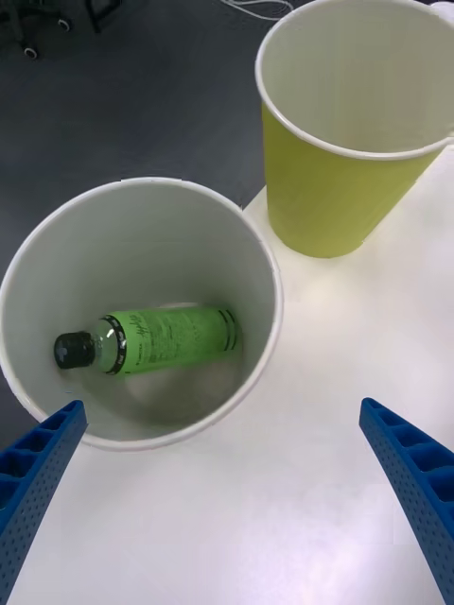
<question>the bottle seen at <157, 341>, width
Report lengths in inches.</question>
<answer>about 2.5 inches</answer>
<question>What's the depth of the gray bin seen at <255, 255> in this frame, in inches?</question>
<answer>about 11.6 inches</answer>
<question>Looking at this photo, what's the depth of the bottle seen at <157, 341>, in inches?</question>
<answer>about 14.3 inches</answer>
